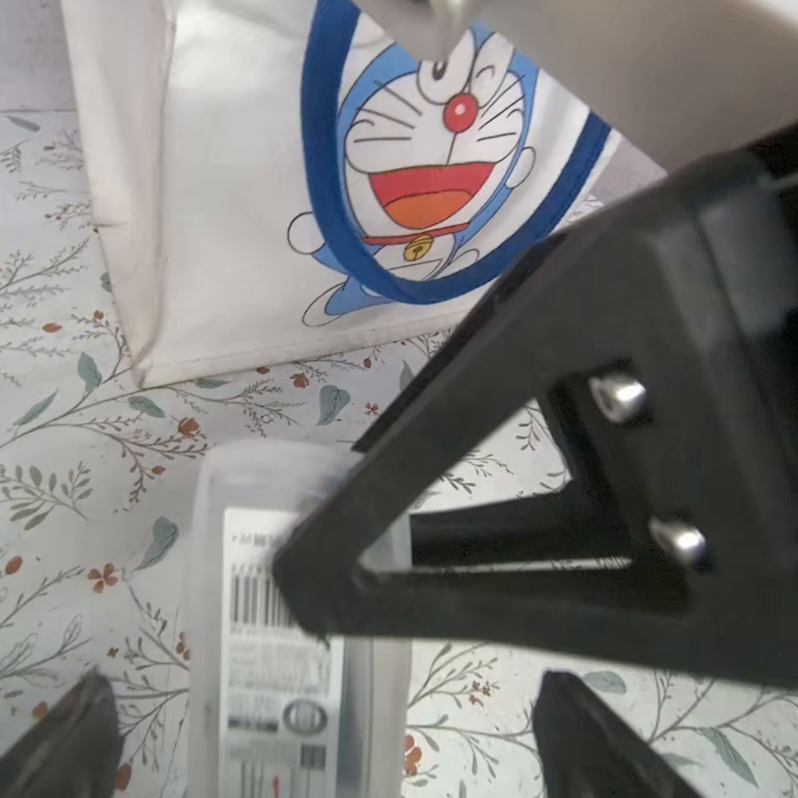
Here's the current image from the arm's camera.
Measured sideways from the fingers, the position of the canvas bag seen at (228, 182) is 5.1 centimeters left.
Judging by the wrist camera, the tool tip reaches alignment with the canvas bag seen at (228, 182) by moving up.
The left-right offset of the paper barcode label seen at (271, 672) with respect to the end effector is 1.4 centimeters left.
